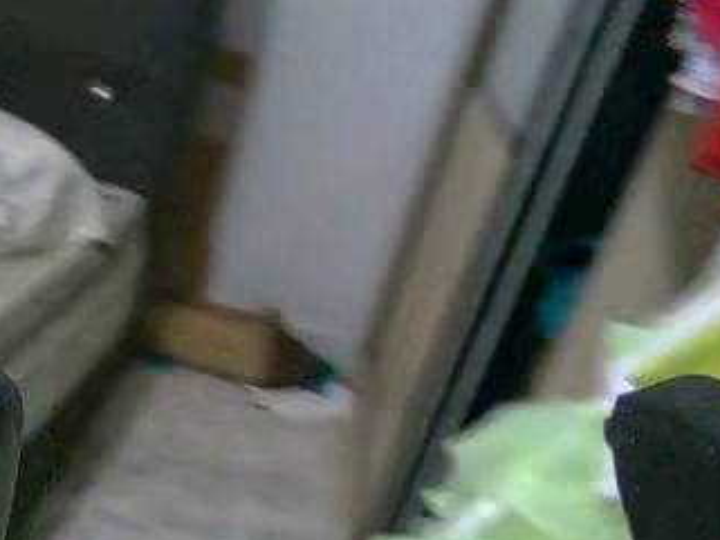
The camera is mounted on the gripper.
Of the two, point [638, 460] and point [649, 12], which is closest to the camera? Point [638, 460].
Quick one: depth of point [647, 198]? ~101.3 centimetres.
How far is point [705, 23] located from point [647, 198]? ~23.9 centimetres.
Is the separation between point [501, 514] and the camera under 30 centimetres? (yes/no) No.
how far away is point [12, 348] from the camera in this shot ~95.7 centimetres.
